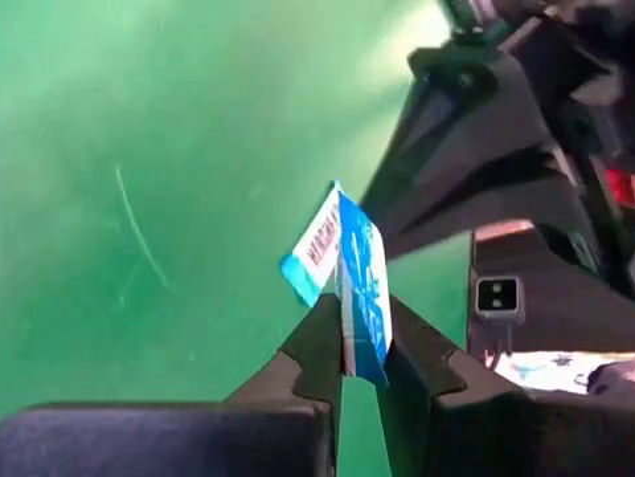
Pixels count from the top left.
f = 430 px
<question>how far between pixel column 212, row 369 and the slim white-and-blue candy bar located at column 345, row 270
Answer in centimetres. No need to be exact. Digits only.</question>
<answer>13</answer>
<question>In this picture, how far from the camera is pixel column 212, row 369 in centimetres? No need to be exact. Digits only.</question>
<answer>19</answer>
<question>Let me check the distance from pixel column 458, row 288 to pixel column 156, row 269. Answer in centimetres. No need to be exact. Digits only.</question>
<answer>35</answer>
